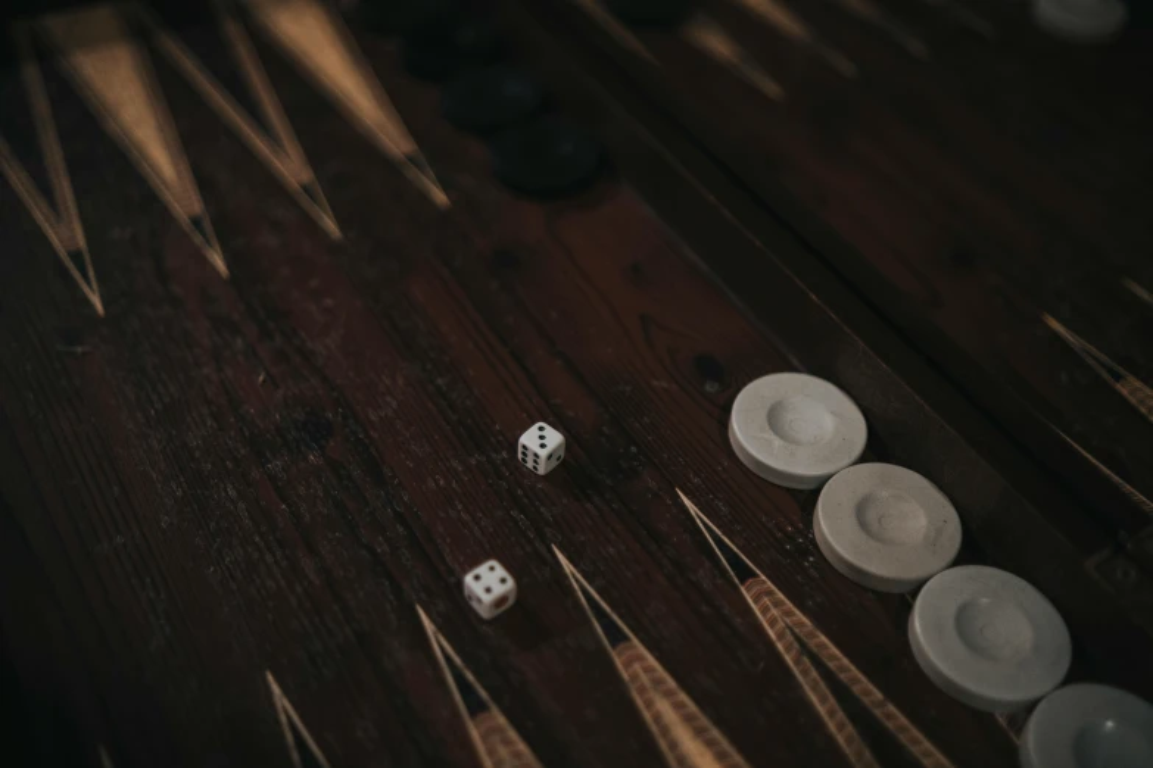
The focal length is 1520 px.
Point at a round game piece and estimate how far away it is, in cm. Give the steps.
Location: (988, 637)
Edges: (916, 601), (1063, 677)
Span in the image = √((1063 - 916)² + (677 - 601)²) = 165 px
Physical span ≈ 3.2 cm
Depth = focal length × physical span / span in the image = 1520 × 3.2 / 165 = 29.5 cm
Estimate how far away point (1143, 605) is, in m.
0.288
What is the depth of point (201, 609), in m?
0.295
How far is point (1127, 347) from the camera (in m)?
0.347
